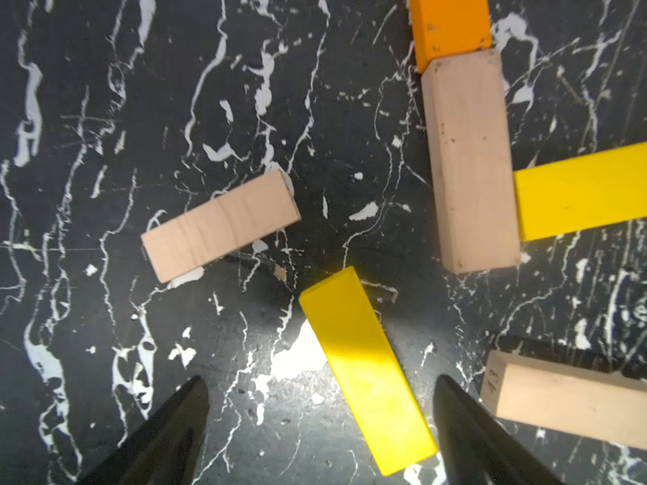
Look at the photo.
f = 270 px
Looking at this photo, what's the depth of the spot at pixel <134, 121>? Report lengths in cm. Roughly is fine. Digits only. 14
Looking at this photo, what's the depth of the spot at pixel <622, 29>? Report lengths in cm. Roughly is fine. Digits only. 12
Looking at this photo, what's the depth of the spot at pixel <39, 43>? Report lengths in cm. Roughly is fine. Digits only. 14
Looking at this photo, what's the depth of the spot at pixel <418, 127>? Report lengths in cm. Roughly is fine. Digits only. 13
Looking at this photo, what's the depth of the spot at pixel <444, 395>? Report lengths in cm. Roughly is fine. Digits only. 9
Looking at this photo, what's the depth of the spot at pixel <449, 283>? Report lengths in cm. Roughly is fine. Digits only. 14
